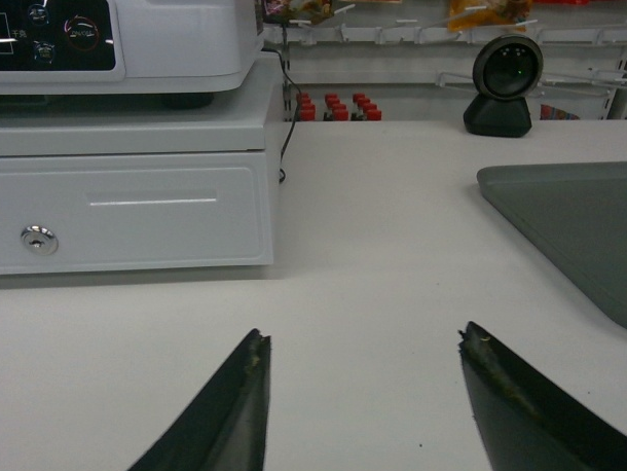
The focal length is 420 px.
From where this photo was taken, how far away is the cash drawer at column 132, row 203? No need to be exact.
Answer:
roughly 261 mm
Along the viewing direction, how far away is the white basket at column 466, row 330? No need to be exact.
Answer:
not found
